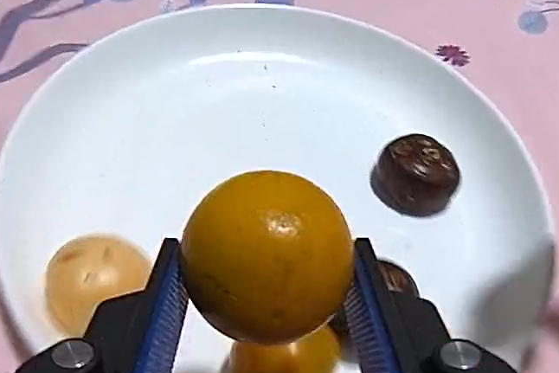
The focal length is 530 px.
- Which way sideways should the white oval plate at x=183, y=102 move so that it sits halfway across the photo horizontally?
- right
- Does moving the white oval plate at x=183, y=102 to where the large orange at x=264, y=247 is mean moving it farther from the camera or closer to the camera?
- closer
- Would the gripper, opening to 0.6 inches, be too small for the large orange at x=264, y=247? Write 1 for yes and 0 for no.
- 1
